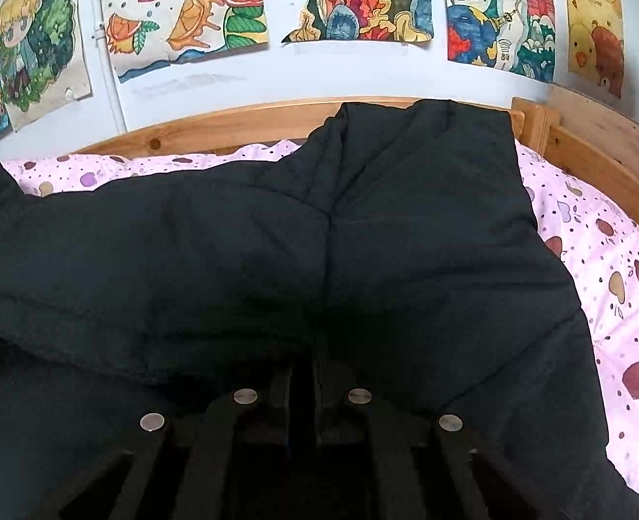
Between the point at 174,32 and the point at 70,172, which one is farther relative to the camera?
the point at 174,32

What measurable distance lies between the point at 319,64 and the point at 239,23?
136 mm

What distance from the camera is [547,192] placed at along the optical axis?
159 millimetres

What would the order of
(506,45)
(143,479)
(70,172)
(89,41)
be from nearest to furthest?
(143,479), (70,172), (89,41), (506,45)

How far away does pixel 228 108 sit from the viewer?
40.6 cm

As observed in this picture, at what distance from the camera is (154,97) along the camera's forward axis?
1.239 ft

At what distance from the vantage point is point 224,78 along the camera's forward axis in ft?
1.235

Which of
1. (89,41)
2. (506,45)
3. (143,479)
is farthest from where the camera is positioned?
(506,45)

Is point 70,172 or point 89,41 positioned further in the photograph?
point 89,41

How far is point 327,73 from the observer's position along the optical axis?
0.386 m

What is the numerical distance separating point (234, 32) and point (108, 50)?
8.49 inches

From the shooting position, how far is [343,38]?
35.2 cm

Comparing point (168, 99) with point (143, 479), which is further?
point (168, 99)

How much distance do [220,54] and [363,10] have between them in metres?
0.222

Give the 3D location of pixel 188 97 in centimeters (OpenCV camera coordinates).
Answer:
(-19.8, -25.4, 38.7)

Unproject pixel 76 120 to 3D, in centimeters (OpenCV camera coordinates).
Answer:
(-43.2, -25.6, 36.7)

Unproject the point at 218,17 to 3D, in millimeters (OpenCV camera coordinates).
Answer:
(-136, -352, 312)

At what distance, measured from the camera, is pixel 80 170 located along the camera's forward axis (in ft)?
0.690

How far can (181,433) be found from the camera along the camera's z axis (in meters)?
0.065

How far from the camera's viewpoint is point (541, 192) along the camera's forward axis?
160mm

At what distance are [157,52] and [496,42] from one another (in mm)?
547

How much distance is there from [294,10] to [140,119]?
302 millimetres

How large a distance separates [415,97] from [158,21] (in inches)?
16.46
